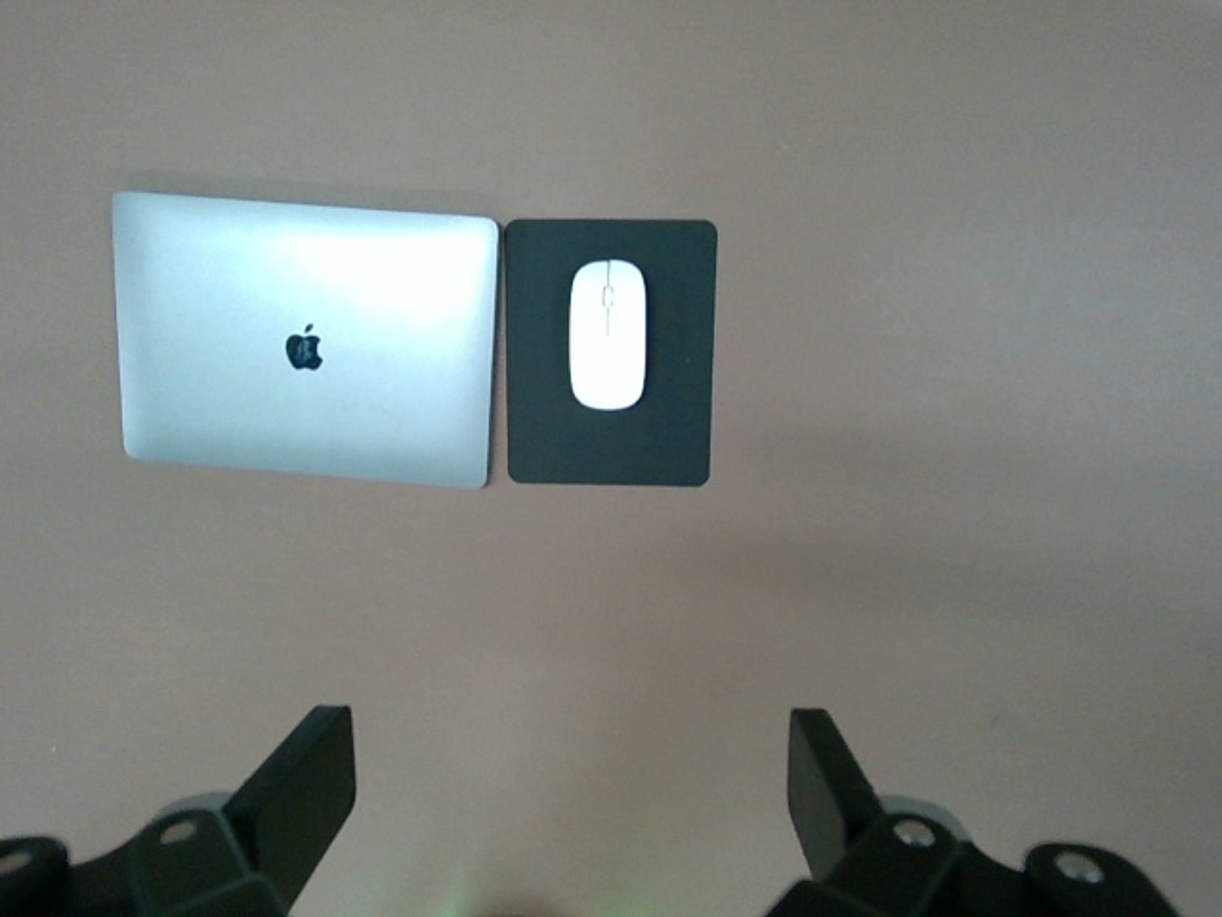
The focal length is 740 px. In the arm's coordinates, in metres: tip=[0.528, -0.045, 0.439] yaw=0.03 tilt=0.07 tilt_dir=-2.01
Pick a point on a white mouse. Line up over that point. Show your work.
White mouse: pixel (608, 287)
Spot straight below the gripper: (622, 460)
Error right in the image: about -0.008 m
Error up in the image: about 0.135 m
Image right, in the arm's axes = (cos(yaw), sin(yaw)) = (cos(0.03), sin(0.03)) = (1.000, 0.030)
Image up, in the arm's axes = (-sin(yaw), cos(yaw)) = (-0.030, 1.000)
Move = error right * image right + error up * image up = -0.008 * (1.000, 0.030) + 0.135 * (-0.030, 1.000) = (-0.012, 0.135) m
New position = tip + move = (0.528, -0.045) + (-0.012, 0.135) = (0.516, 0.090) m
Distance to move = sqrt((-0.012)^2 + 0.135^2) = 0.136 m
Lined up to begin with (within 0.02 m)? 0.136 >= 0.02, so no
